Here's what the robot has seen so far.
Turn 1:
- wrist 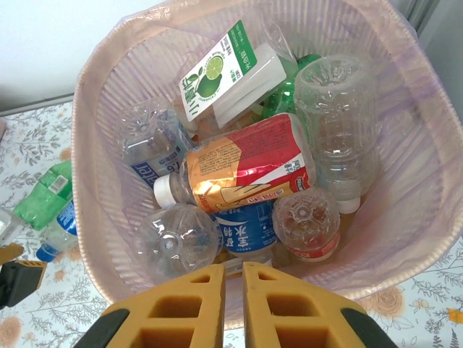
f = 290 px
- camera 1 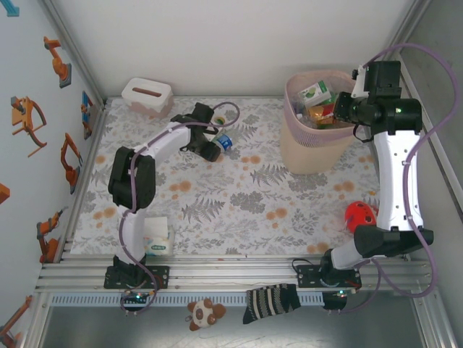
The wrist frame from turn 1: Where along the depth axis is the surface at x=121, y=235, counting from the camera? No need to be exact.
21 centimeters from the camera.
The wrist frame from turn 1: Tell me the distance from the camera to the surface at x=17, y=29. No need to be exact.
Somewhere near 50 centimeters.
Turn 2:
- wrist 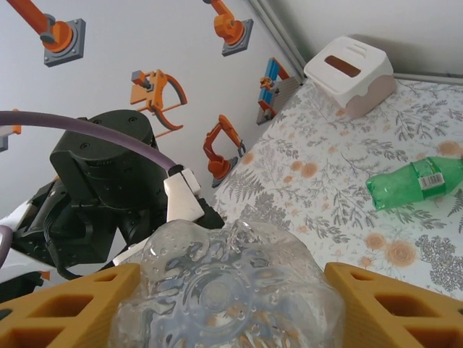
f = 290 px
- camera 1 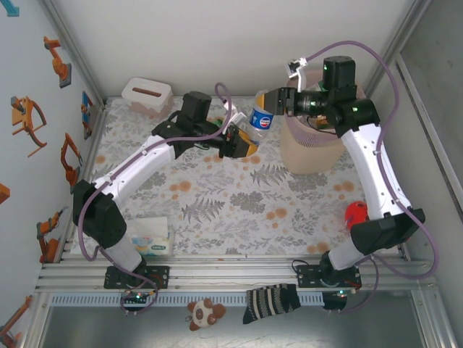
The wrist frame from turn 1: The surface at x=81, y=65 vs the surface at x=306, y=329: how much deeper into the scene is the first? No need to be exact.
Around 54 centimeters deeper.
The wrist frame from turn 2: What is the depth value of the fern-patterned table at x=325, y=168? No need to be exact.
That's 62 centimeters.
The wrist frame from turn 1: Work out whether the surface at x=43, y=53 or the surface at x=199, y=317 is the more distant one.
That would be the surface at x=43, y=53.
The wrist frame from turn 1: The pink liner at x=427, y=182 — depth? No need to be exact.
The pink liner at x=427, y=182 sits about 18 centimeters away.
